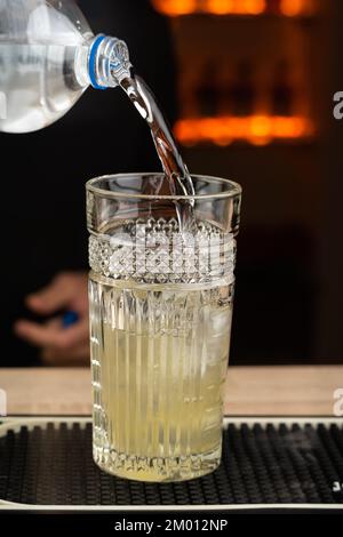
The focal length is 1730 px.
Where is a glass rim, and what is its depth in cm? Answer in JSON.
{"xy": [117, 194], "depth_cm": 90.3}
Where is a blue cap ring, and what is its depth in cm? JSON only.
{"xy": [94, 62], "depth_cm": 91.1}
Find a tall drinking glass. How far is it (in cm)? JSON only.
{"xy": [160, 322], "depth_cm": 91.2}
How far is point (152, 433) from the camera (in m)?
0.926
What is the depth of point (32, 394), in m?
1.033
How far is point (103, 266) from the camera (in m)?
0.918
